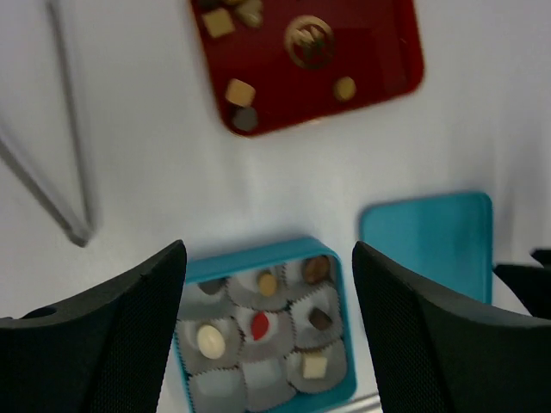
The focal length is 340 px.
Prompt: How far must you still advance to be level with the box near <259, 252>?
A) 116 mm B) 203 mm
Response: A) 116 mm

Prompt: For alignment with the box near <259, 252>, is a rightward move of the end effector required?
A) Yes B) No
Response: B) No

